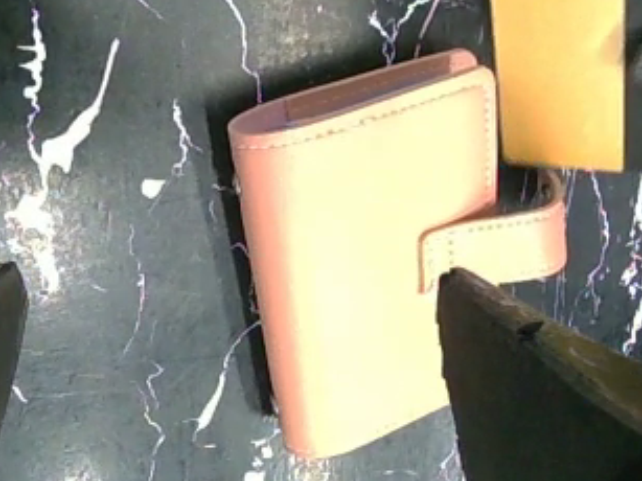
estimated 3D distance, the point at (479, 438) to the point at (5, 182): 0.120 metres
estimated depth of the point at (245, 402): 0.249 metres
farther target (the point at (599, 423), the point at (498, 360)): The point at (498, 360)
the point at (528, 392) distance from viewpoint: 0.107 metres
